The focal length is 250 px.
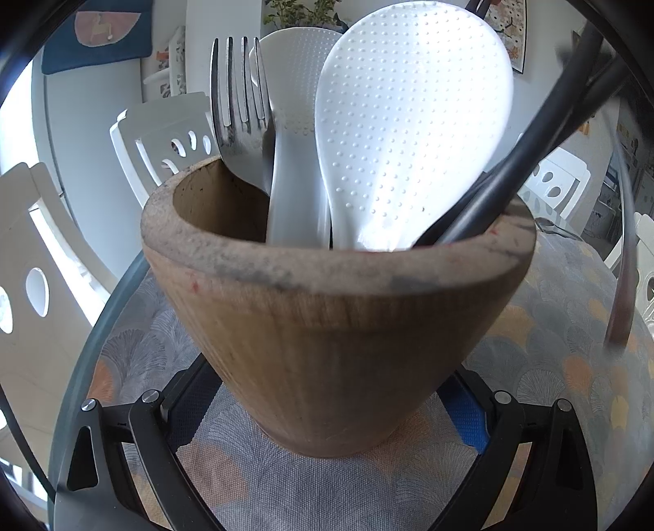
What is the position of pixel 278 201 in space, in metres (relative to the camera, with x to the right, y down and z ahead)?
(-0.014, -0.019, 0.072)

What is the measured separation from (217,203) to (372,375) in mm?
66

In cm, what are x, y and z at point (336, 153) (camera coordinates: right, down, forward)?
(0.3, -3.1, 6.6)

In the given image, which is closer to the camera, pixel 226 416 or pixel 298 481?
pixel 298 481

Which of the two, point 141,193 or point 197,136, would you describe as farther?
point 197,136

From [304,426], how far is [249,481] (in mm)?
74

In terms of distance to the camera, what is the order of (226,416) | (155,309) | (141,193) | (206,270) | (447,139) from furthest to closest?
(141,193), (155,309), (226,416), (447,139), (206,270)

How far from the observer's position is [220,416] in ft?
0.36

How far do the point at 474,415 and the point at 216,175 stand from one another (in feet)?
0.37

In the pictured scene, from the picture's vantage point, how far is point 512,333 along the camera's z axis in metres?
0.16

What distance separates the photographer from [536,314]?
6.70 inches

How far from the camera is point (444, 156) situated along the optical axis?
0.171 ft

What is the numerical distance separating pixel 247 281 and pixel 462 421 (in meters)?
0.09

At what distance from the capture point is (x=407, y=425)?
0.367ft

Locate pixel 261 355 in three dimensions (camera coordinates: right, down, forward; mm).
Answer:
(-9, 13, 34)

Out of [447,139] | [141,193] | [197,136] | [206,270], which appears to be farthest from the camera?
[197,136]

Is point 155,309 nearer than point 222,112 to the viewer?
No

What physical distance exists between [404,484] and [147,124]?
1.755 ft

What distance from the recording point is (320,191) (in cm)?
7.3

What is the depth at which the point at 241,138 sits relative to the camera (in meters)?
0.07

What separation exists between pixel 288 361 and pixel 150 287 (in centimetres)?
19.7

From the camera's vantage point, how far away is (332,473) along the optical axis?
91 mm

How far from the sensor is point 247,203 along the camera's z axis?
0.08 m
